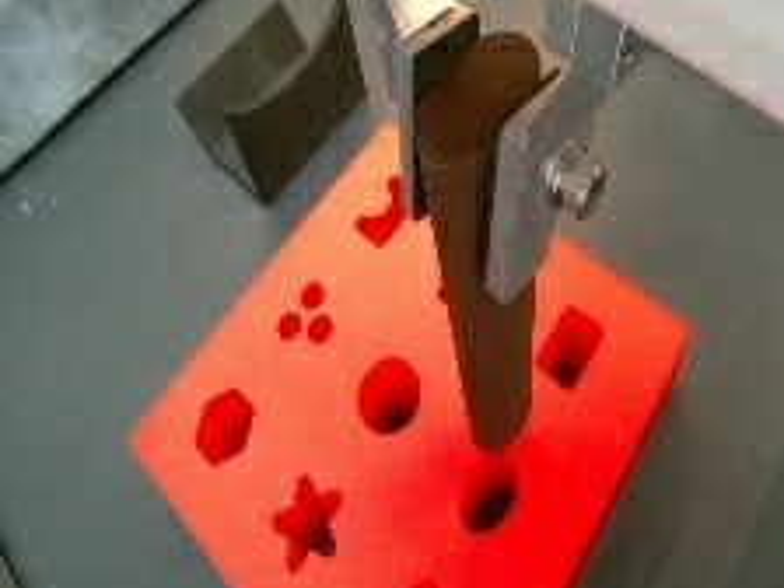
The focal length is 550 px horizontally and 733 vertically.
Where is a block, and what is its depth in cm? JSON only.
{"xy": [264, 463], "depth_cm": 29.6}
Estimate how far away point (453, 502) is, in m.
0.274
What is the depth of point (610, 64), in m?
0.096
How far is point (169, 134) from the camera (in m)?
0.491
